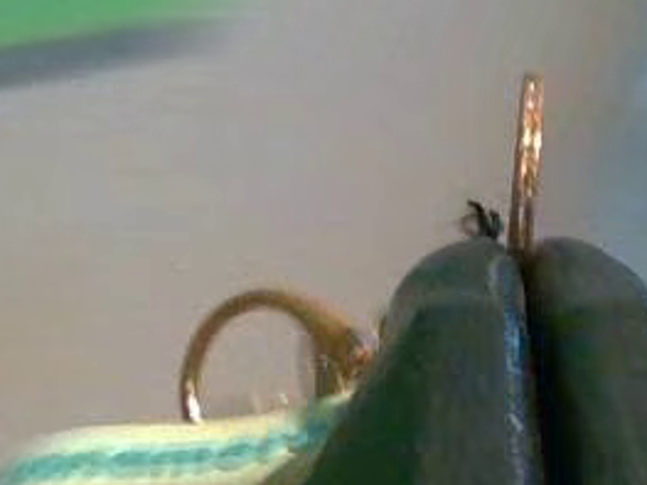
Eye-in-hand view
1. When you look at this photo, can you tell me which of the two, point (515, 449) or point (527, 259), is positioned farther away from the camera that took it?
(A) point (527, 259)
(B) point (515, 449)
(A) point (527, 259)
2. Checking: how far is point (594, 279) from point (498, 377)?
1.6 centimetres
3. Point (500, 461) is how far from the camera?
(A) 6.2 centimetres
(B) 3.8 centimetres
(A) 6.2 centimetres
